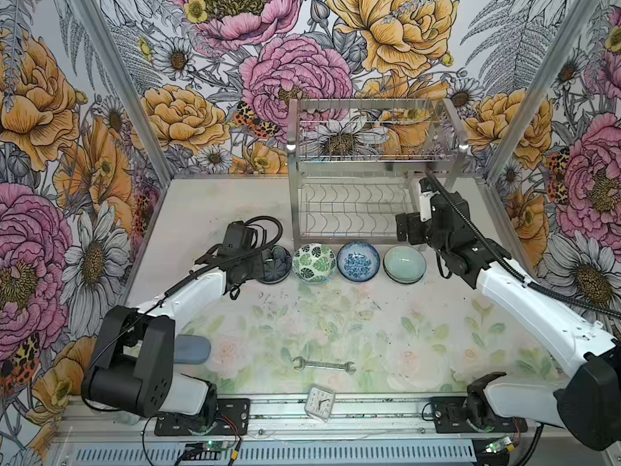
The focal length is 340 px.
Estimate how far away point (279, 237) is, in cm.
73.8
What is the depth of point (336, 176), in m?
1.175
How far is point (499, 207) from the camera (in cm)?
122.1
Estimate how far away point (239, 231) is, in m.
0.719
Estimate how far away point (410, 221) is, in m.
0.740
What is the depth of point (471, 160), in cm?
124.6
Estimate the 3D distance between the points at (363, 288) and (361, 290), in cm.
0.7
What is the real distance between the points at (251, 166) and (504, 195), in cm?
91.5
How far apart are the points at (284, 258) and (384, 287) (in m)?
0.293
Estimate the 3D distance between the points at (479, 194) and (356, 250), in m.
0.535
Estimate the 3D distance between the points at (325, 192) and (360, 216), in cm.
14.6
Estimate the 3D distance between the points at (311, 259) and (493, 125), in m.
0.745
